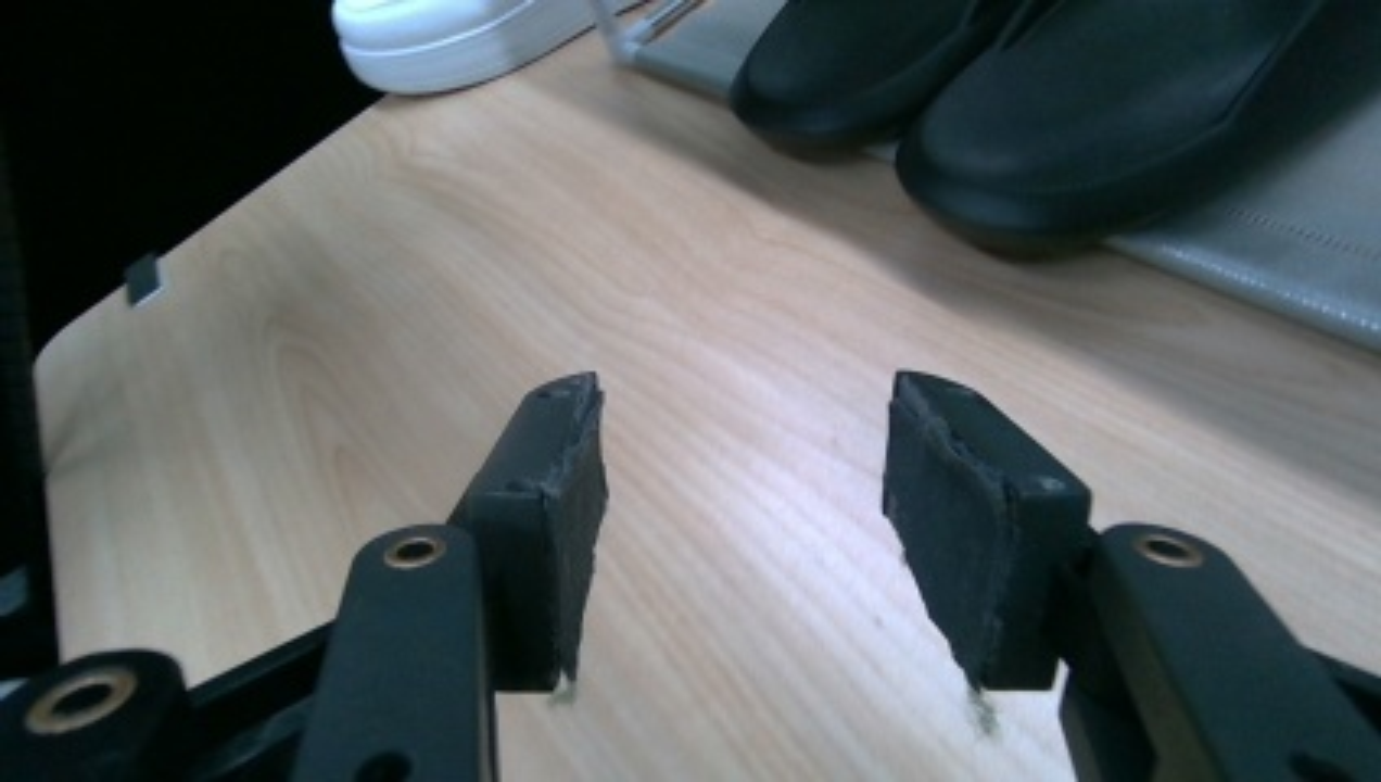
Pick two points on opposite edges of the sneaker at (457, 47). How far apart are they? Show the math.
Real span ≈ 13.1 cm
Opposite edges: (343, 47), (555, 47)
Apparent span = 555 − 343 = 212 px
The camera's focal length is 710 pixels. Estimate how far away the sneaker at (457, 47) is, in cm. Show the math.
Distance = focal length × real span / apparent span = 710 × 13.1 / 212 = 43.9 cm
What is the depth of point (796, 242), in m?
0.27
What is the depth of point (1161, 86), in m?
0.21
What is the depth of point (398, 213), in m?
0.38
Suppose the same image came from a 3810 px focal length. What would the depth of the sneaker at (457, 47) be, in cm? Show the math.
Distance = focal length × real span / apparent span = 3810 × 13.1 / 212 = 235.4 cm
